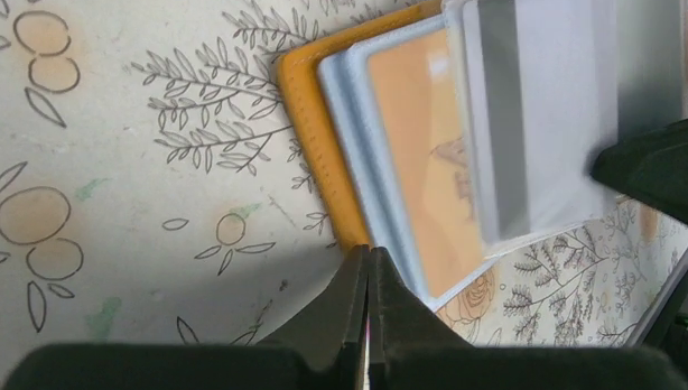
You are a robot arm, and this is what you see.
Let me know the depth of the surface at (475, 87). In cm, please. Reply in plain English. From the lens, the surface at (475, 87) is about 15.9cm away.
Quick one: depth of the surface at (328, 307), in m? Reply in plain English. The estimated depth of the surface at (328, 307) from the camera is 0.095m.
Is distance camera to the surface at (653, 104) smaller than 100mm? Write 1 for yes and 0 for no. 0
